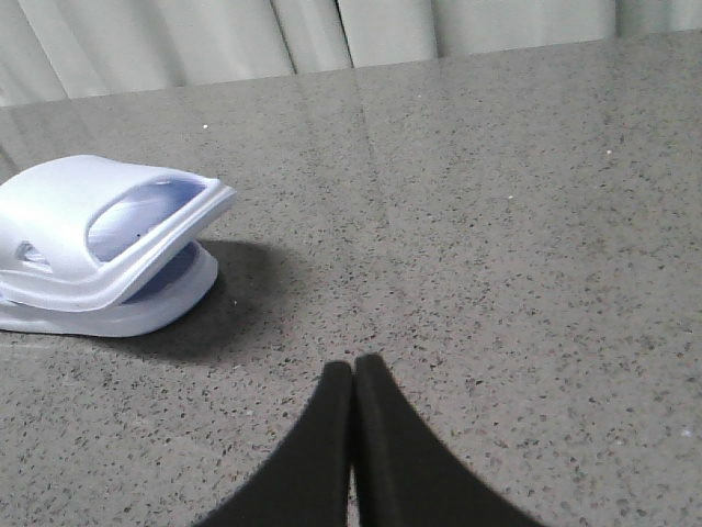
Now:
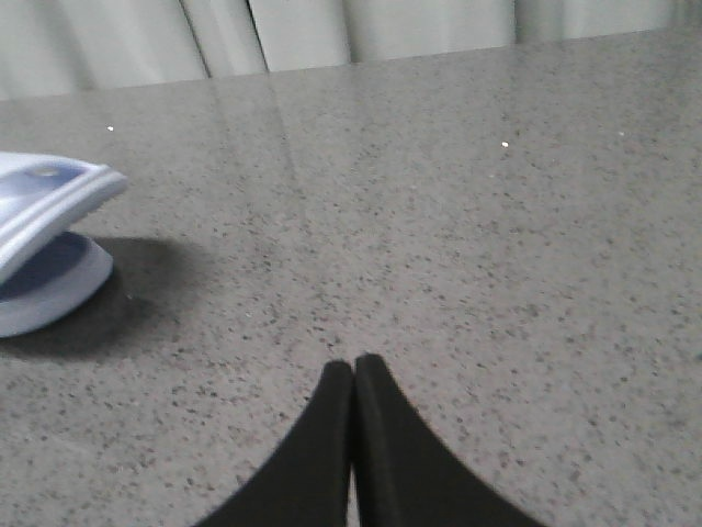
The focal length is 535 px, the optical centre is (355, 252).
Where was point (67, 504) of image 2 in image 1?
[194, 508]
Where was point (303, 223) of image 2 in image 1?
[396, 232]
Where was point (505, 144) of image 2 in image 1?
[608, 151]
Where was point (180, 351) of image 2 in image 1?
[286, 362]
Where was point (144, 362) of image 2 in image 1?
[254, 370]
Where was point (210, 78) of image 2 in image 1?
[296, 74]
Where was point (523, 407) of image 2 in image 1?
[639, 448]
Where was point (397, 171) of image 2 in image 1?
[492, 179]
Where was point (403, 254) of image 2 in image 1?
[502, 271]
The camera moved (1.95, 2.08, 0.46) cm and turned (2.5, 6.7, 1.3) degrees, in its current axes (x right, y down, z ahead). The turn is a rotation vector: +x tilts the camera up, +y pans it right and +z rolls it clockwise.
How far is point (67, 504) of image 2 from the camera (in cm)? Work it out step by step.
Match in image 1: (194, 508)
Lens distortion: small
With the camera's turn undone = (194, 508) rotated by (-2.5, -6.7, -1.3) degrees = (125, 554)
Parallax in x = 125 - 67 = 58 px
Pixels from centre = 125 - 355 = -230 px
Depth = (focal length * move right - pixels from centre * move ahead) / parallax = (535 * 1.95 - (-230) * 0.46) / 58 = (1043.25 - (-105.8)) / 58 = 1149.05 / 58 = 19.8 cm
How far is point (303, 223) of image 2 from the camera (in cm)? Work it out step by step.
Match in image 1: (396, 232)
Lens distortion: small
With the camera's turn undone = (396, 232) rotated by (-2.5, -6.7, -1.3) degrees = (333, 255)
Parallax in y = 255 - 223 = 32 px
Pixels from centre = 255 - 252 = 3 px
Depth = (focal length * move down - pixels from centre * move ahead) / parallax = (535 * 2.08 - 3 * 0.46) / 32 = (1112.8 - 1.38) / 32 = 1111.42 / 32 = 34.7 cm
